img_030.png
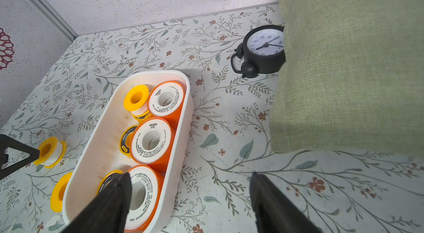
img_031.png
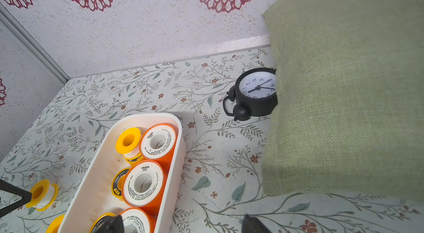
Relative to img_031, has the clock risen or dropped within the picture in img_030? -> risen
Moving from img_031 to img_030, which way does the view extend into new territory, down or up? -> down
